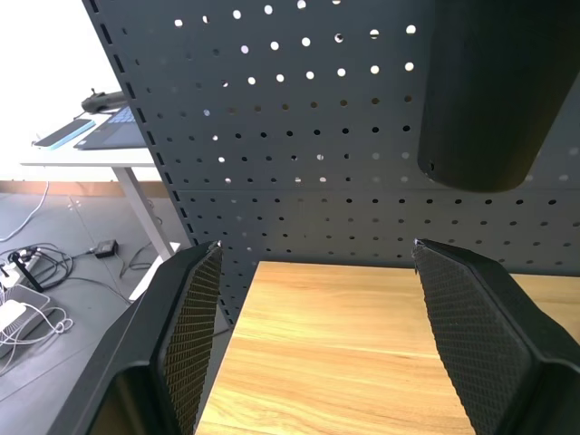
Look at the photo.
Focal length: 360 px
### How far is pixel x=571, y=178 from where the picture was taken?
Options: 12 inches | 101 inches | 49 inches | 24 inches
12 inches

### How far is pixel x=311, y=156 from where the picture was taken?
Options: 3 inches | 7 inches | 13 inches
13 inches

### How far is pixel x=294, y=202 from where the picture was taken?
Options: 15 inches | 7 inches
15 inches

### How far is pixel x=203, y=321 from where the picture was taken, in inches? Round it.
3 inches

